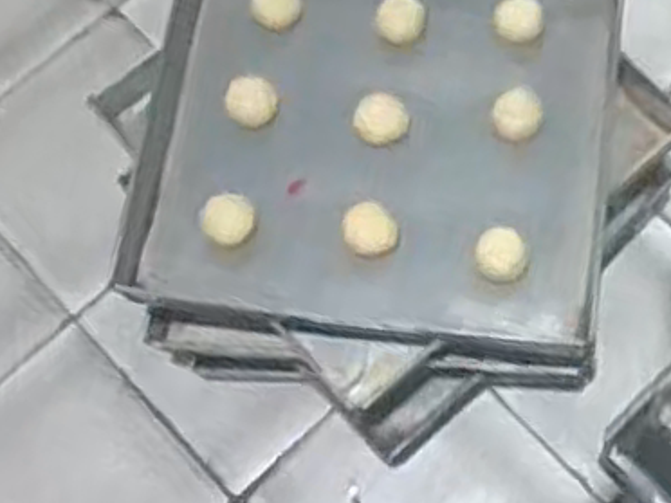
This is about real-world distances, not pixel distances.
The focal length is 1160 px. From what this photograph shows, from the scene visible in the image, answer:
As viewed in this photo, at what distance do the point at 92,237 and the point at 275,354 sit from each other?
0.38m

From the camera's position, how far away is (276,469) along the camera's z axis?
1.36m

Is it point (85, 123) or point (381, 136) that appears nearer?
point (381, 136)

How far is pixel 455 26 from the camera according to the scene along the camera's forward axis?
120.1cm

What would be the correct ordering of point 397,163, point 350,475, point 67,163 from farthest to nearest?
point 67,163, point 350,475, point 397,163

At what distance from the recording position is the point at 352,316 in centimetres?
116.4

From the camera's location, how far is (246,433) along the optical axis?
4.497ft

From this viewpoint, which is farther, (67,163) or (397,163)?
(67,163)

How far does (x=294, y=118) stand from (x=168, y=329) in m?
0.25

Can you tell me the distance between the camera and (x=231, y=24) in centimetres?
119.8

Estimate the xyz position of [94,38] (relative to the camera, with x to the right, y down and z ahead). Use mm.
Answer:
(-312, -278, 1551)

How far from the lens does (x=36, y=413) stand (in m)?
1.39

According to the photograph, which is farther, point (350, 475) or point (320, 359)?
point (350, 475)

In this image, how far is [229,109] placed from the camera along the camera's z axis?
1179mm

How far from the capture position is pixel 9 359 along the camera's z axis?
56.06 inches

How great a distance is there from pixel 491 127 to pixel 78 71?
624 millimetres

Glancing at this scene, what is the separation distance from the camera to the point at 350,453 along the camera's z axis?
1.35 meters

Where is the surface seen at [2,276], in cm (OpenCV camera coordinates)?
(-40.0, 3.0, 145.5)

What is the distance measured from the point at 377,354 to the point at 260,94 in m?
0.29

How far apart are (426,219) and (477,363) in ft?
0.53

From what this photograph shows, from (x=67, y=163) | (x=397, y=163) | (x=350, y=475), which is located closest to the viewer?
(x=397, y=163)

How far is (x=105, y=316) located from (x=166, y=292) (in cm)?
29.0

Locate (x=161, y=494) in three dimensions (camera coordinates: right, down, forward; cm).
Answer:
(-19.6, 27.8, 135.4)
